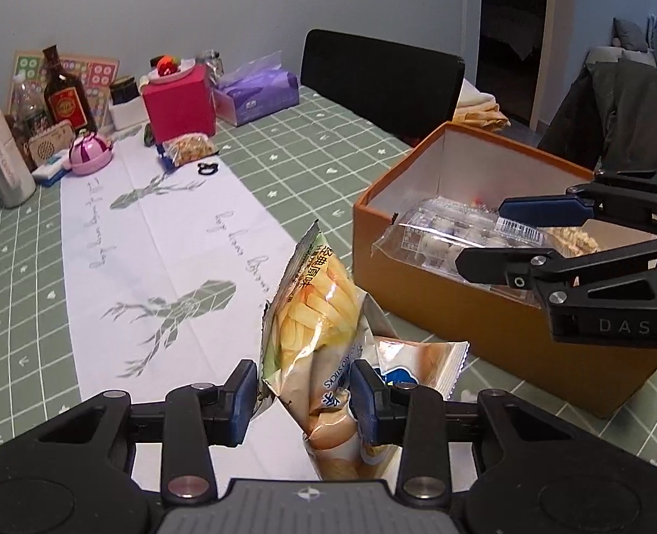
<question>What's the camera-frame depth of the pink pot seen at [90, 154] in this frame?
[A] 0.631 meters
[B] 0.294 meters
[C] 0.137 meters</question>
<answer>[A] 0.631 meters</answer>
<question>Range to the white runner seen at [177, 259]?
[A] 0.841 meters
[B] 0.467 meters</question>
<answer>[B] 0.467 meters</answer>
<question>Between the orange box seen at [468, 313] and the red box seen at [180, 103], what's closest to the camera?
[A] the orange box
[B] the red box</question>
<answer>[A] the orange box</answer>
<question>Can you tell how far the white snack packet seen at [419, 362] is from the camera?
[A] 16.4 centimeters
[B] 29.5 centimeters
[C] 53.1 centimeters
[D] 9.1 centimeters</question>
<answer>[A] 16.4 centimeters</answer>
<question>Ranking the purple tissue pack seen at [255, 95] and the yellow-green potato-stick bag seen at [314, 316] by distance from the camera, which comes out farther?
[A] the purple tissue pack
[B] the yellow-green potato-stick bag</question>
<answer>[A] the purple tissue pack</answer>
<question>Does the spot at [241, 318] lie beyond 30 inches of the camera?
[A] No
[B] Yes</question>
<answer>[A] No</answer>
